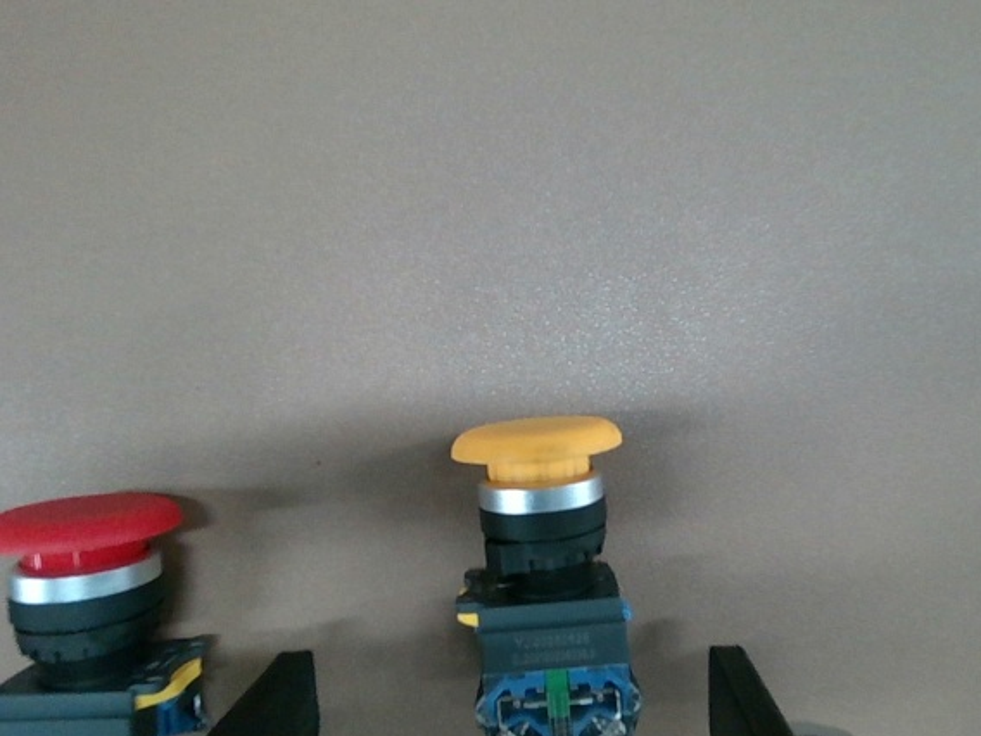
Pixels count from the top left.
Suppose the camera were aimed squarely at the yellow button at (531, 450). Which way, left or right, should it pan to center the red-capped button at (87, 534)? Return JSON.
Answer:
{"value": "left"}
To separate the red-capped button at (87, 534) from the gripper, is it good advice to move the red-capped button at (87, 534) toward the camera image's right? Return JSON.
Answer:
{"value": "no"}
